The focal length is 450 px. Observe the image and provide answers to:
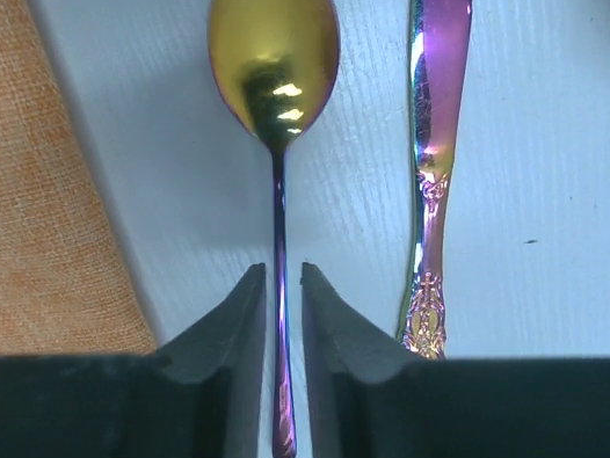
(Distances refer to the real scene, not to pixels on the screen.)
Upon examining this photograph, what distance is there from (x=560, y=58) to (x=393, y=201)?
75 mm

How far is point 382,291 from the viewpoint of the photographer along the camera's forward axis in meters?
0.184

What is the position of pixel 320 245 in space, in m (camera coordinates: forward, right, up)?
(0.173, 0.006, -0.006)

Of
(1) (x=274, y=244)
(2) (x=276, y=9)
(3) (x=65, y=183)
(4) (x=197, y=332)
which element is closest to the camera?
(4) (x=197, y=332)

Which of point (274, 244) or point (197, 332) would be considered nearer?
point (197, 332)

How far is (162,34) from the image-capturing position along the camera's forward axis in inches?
5.48

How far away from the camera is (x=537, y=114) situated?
0.539ft

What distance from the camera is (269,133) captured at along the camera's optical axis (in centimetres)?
13.8

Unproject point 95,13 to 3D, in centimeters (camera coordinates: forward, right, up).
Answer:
(13.3, -6.4, 6.6)

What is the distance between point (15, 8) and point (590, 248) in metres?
0.223

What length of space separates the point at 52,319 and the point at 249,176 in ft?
0.306

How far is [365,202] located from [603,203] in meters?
0.096

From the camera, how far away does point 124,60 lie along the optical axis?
0.140 m

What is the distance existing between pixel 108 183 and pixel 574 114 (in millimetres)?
168

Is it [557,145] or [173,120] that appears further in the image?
[557,145]

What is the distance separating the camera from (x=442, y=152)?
163 millimetres

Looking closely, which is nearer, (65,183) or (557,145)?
(65,183)

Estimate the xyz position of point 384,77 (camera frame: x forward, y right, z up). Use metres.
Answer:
(0.152, 0.027, 0.051)

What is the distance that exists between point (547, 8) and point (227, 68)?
108 mm

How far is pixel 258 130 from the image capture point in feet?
0.452

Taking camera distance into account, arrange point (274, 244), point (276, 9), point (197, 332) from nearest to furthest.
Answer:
1. point (197, 332)
2. point (276, 9)
3. point (274, 244)

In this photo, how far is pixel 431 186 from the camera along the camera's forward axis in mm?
167

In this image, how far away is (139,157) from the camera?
15.1 centimetres
